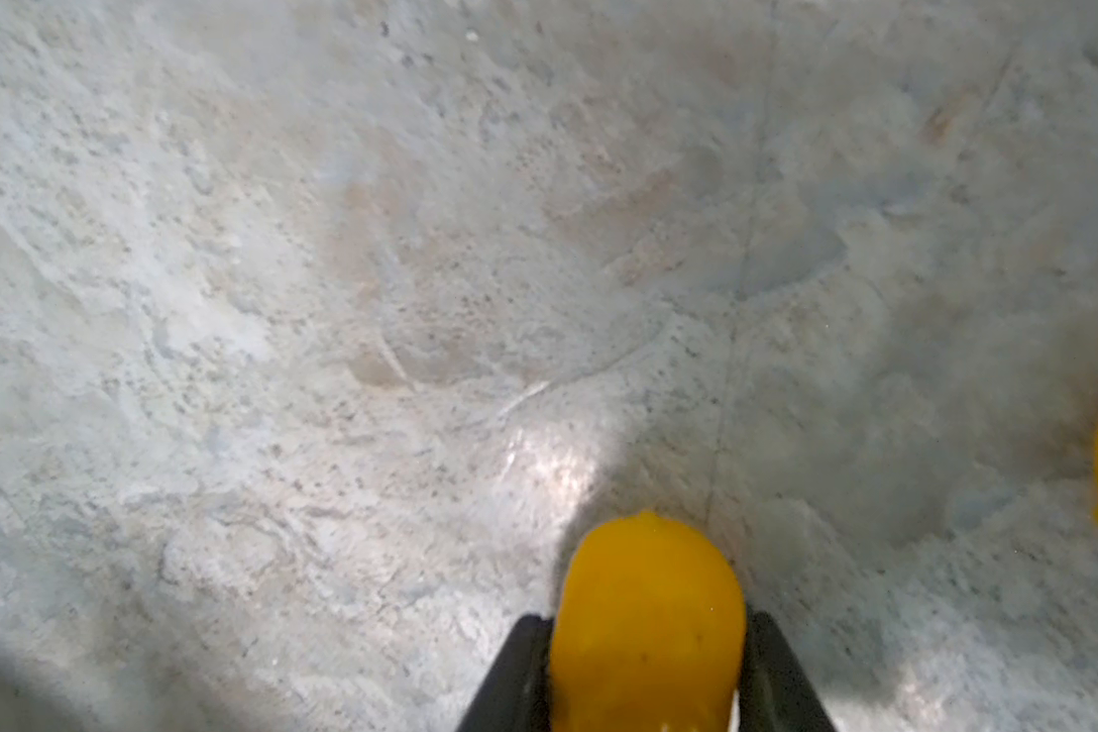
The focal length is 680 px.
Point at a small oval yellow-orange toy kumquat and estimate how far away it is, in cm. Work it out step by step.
Pixel: (647, 640)
Opposite edges: (550, 651), (735, 687)
Span in pixels = sqrt((735 - 550)^2 + (687 - 651)^2) = 188 px
Actual span ≈ 2.2 cm
Distance from the camera = focal length * actual span / span in pixels = 680 * 2.2 / 188 = 8.0 cm
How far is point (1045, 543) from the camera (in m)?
0.09
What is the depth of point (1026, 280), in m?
0.08
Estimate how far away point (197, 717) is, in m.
0.12
